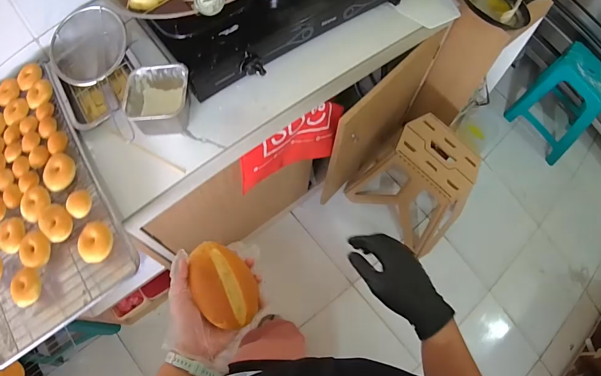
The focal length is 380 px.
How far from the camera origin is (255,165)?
0.82m

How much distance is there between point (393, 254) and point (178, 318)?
0.27 meters

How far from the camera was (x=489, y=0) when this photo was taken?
2.872ft

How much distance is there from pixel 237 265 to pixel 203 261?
46mm

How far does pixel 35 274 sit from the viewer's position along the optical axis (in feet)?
1.73

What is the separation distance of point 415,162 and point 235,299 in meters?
0.79

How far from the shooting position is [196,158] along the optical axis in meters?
0.69

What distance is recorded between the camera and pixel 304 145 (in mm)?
916

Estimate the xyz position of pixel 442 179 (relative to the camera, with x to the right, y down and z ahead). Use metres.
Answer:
(0.418, -0.025, 1.069)

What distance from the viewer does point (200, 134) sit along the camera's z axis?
702mm

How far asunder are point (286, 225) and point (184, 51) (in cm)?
76.1

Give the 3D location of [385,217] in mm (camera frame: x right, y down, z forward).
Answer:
(329, 114, 1452)

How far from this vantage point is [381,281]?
434 millimetres

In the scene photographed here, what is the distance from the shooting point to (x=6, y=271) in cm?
55.8

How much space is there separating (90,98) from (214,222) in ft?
1.41

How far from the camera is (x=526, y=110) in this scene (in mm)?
1608

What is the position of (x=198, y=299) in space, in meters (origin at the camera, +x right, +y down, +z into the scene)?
(-0.126, 0.140, 0.450)

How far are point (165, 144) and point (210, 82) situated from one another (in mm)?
145
